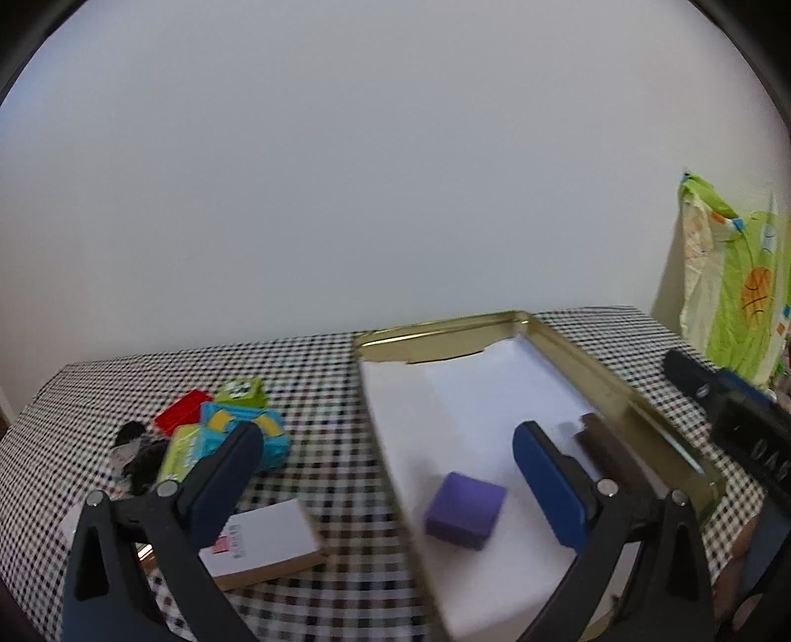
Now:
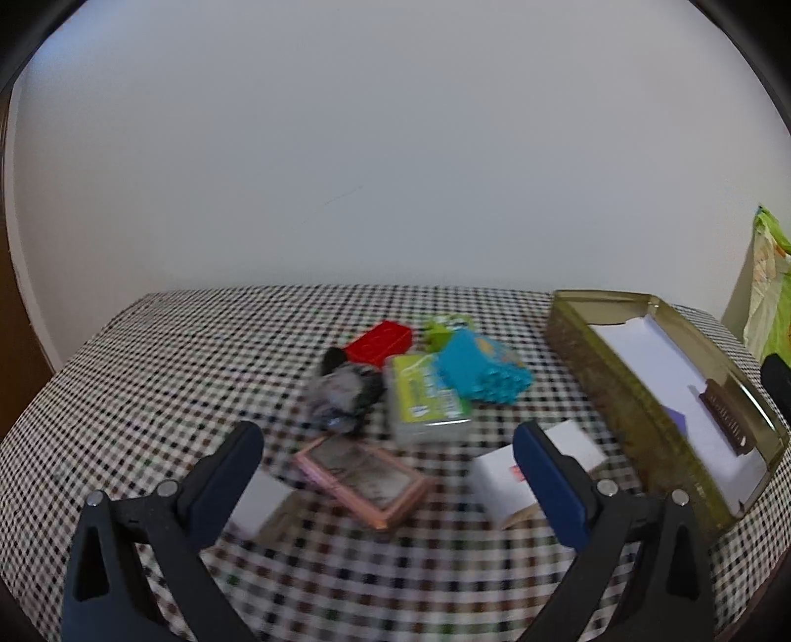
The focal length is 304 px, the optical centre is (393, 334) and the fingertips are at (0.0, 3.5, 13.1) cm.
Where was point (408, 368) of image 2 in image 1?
[182, 438]
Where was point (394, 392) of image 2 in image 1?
[164, 461]
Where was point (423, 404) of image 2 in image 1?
[175, 472]
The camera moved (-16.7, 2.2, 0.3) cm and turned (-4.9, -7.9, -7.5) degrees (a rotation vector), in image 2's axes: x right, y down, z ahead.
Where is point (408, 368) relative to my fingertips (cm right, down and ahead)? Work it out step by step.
Match in image 1: (182, 438)
Lens distortion: too large to triangulate
Depth by eye ≈ 22.1 cm
Right of the camera = (x - centre x) × depth / focal length = (408 - 393) × 22.1 / 304 = 1.1 cm
Down from the camera = (y - centre y) × depth / focal length = (368 - 334) × 22.1 / 304 = 2.5 cm
Offset = (right, down, depth) - fingertips = (1.1, 2.5, 22.1) - (0.0, 3.5, 13.1) = (1.1, -1.0, 9.0) cm
Between the fingers? no
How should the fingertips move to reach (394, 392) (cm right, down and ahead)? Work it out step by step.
Match in image 1: (164, 461)
Lens distortion: too large to triangulate
Depth by eye ≈ 20.4 cm
Right of the camera = (x - centre x) × depth / focal length = (394 - 393) × 20.4 / 304 = 0.1 cm
Down from the camera = (y - centre y) × depth / focal length = (392 - 334) × 20.4 / 304 = 3.9 cm
Offset = (right, down, depth) - fingertips = (0.1, 3.9, 20.4) - (0.0, 3.5, 13.1) = (0.1, 0.4, 7.3) cm
Between the fingers? no
